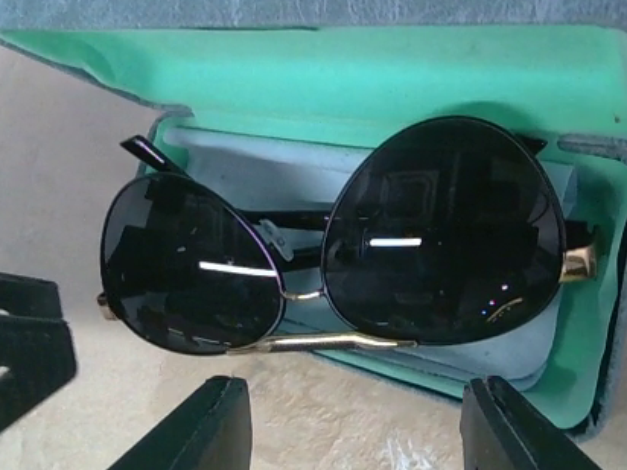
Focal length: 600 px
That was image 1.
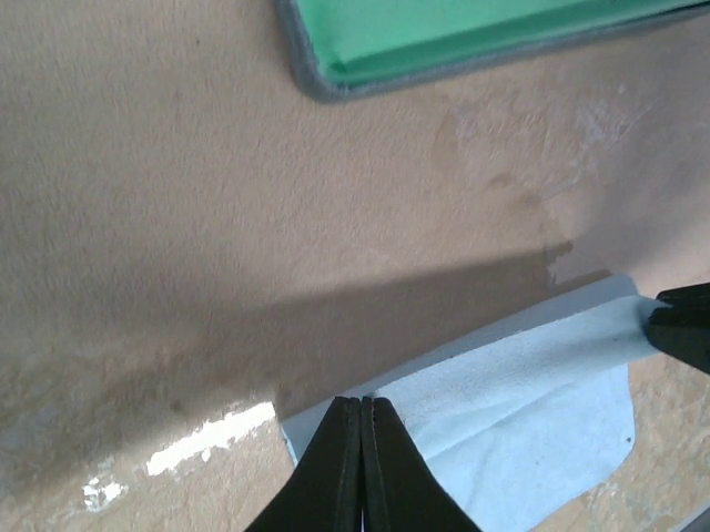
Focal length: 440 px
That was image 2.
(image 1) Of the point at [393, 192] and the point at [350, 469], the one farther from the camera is the point at [350, 469].
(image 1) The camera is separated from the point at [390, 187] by 14 centimetres.
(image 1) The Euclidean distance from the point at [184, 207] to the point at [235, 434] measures 9 centimetres.
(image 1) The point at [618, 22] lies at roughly 8 centimetres from the camera.
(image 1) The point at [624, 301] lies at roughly 13 centimetres from the camera.
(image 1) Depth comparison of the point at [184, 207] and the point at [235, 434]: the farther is the point at [184, 207].
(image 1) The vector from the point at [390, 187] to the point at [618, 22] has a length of 7 centimetres.
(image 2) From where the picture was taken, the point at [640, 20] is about 14 centimetres away.
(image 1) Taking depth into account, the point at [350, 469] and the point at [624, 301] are 9 centimetres apart.
